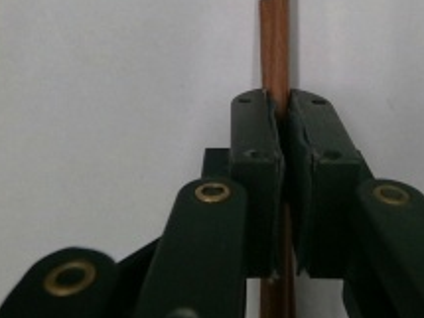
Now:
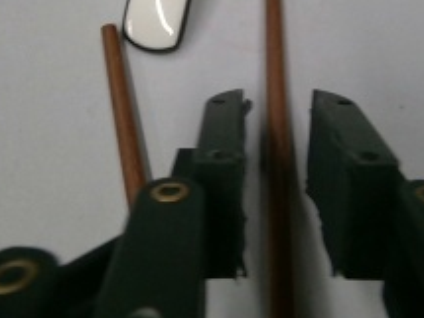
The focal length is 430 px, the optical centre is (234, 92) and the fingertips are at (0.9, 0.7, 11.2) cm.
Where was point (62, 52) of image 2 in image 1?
[370, 32]
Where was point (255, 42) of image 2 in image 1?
out of view
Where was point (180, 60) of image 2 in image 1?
out of view
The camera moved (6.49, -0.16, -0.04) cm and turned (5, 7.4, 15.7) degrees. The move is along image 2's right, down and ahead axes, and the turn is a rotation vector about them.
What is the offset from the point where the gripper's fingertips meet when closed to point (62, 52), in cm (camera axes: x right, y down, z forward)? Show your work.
In image 1: (370, 32)
Lens distortion: small
Without the rotation = (370, 32) rotated by (-5, -7.4, -15.7) degrees = (295, 45)
Disparity in x = 295 - 62 = 233 px
Pixels from centre = 295 - 234 = 61 px
Depth = (focal length × move right - pixels from centre × move ahead) / disparity = (430 × 6.49 - 61 × (-0.04)) / 233 = (2790.7 - (-2.44)) / 233 = 2793.14 / 233 = 12.0 cm
Right of the camera = (x - centre x) × depth / focal length = (62 - 234) × 12.0 / 430 = -4.8 cm
Down from the camera = (y - centre y) × depth / focal length = (52 - 92) × 12.0 / 430 = -1.1 cm
From the fingertips = (right, down, depth) - fingertips = (-4.8, -1.1, 12.0) - (0.9, 0.7, 11.2) = (-5.7, -1.8, 0.8) cm
Between the fingers? no
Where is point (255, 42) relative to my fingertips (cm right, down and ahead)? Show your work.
In image 1: out of view, so can't triangulate
Depth ≈ 12.0 cm
Right of the camera = (x - centre x) × depth / focal length = (255 - 234) × 12.0 / 430 = 0.6 cm
Down from the camera = (y - centre y) × depth / focal length = (42 - 92) × 12.0 / 430 = -1.4 cm
From the fingertips = (right, down, depth) - fingertips = (0.6, -1.4, 12.0) - (0.9, 0.7, 11.2) = (-0.3, -2.1, 0.8) cm
Between the fingers? maybe
